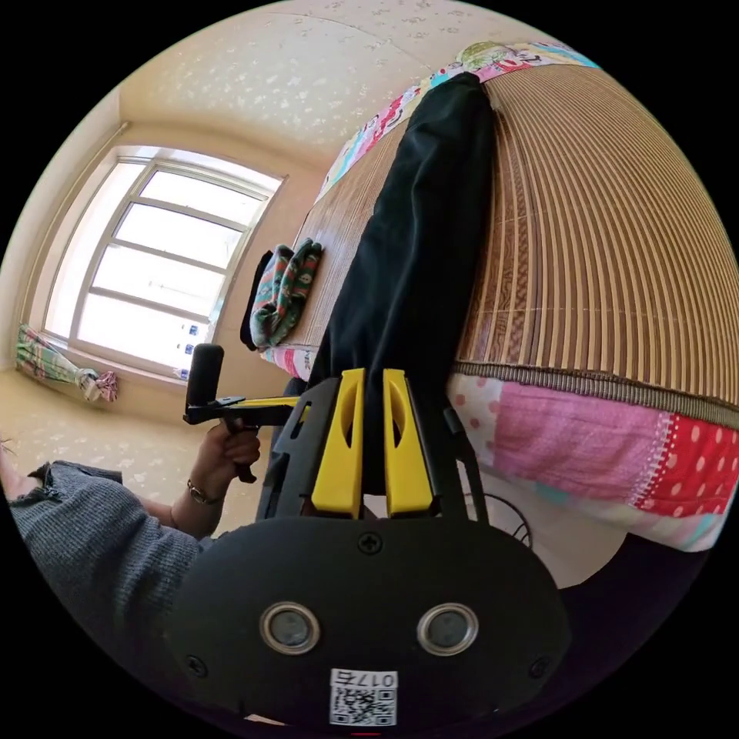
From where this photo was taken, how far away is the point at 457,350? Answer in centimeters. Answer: about 16.6 centimetres
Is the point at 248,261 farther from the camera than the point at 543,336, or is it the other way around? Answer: the point at 248,261
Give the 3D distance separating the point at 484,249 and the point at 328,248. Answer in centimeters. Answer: about 48.0 centimetres
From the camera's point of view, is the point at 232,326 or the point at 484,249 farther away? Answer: the point at 232,326
